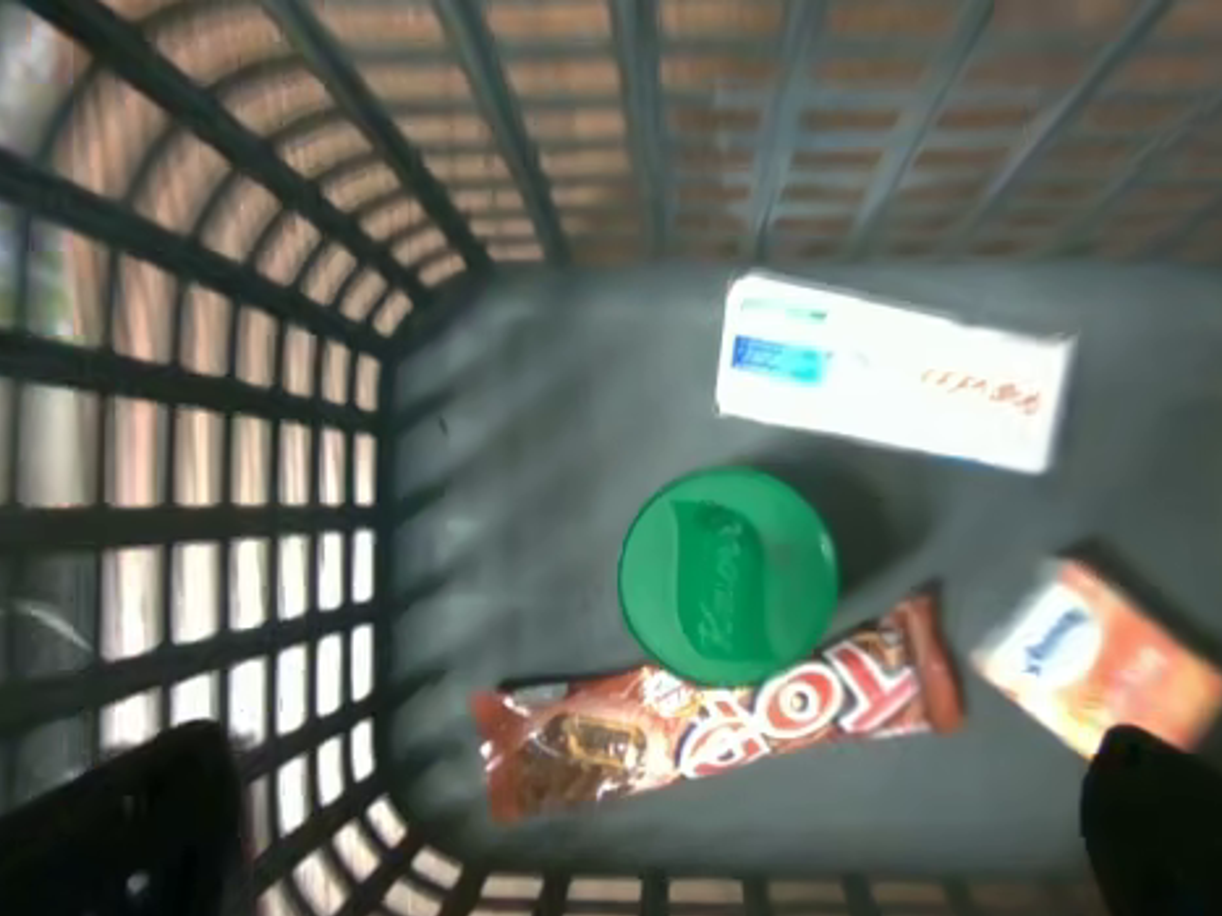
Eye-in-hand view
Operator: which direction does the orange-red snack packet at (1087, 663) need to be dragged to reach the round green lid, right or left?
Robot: left
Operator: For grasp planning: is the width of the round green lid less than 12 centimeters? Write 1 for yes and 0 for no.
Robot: 1
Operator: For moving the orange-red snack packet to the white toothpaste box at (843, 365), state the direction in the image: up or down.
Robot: up
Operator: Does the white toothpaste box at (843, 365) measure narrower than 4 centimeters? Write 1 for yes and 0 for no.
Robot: 0
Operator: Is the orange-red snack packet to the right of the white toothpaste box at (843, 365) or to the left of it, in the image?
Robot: right
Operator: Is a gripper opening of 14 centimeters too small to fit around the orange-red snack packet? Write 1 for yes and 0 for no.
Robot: 0
